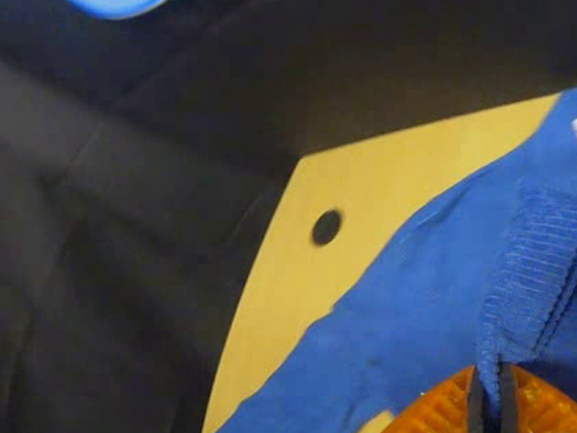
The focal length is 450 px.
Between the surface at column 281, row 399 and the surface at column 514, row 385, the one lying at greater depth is the surface at column 281, row 399.
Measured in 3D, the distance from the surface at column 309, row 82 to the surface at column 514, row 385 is 41.8 centimeters.
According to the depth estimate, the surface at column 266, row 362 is 49.9 centimeters from the camera.
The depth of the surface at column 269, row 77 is 46.9 centimeters.
